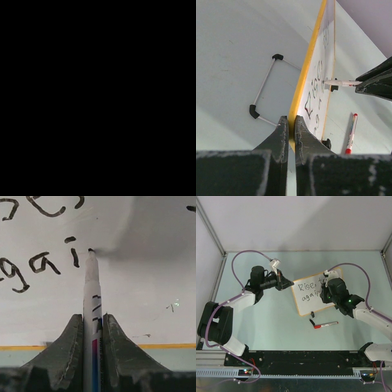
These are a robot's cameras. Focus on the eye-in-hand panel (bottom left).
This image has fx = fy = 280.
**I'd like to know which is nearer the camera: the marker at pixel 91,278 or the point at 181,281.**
the marker at pixel 91,278

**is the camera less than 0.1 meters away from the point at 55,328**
no

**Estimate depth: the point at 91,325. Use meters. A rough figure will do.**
0.13 meters

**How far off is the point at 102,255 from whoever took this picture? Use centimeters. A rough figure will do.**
18 centimeters

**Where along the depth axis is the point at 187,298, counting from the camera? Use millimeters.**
202 millimeters

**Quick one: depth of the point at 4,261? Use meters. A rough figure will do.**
0.19 meters

